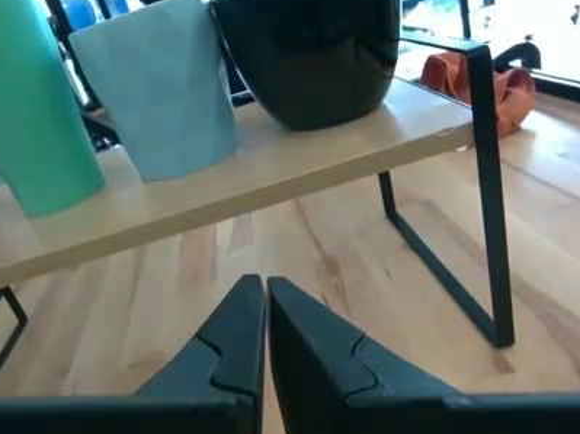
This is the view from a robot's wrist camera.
Operator: depth of the shelf at pixel (262, 179)
I need it in cm. Number only.
Robot: 24.8
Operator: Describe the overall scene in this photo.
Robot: A small raised shelf with a light wooden top and black metal legs stands on a light wood-grain surface. A green container, a light blue faceted container and a shiny black rounded container sit on top of it, and a crumpled orange item lies behind it on the right. The dark jaws of a gripper reach in from the bottom of the view.
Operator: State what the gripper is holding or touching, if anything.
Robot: The gripper's jaws are closed together and are not holding anything.
Operator: In three-dimensional space, how far apart are the spot at pixel (188, 224) and the shelf at pixel (262, 179) in cm? Number only.
Robot: 4.5
